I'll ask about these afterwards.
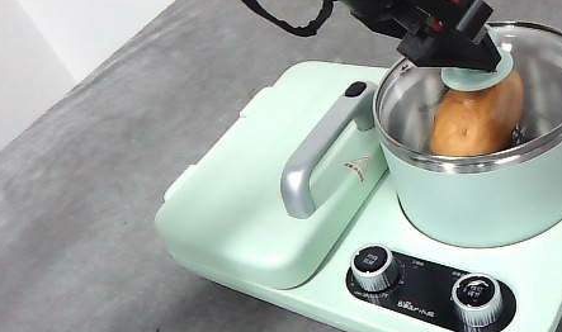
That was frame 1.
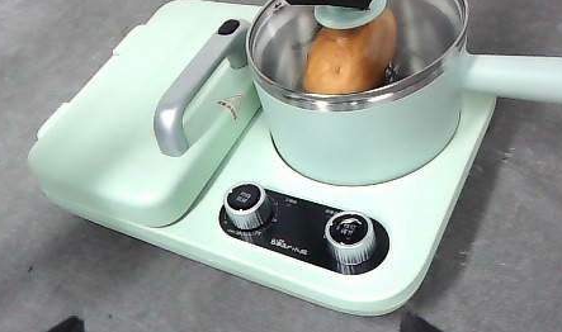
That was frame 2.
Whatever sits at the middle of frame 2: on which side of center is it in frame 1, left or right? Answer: right
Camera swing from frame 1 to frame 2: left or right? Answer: right
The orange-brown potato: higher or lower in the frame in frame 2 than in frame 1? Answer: higher
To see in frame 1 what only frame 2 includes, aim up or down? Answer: down
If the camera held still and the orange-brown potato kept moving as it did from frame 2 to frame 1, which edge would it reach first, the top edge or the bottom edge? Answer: the bottom edge
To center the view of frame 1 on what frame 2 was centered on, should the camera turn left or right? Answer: right
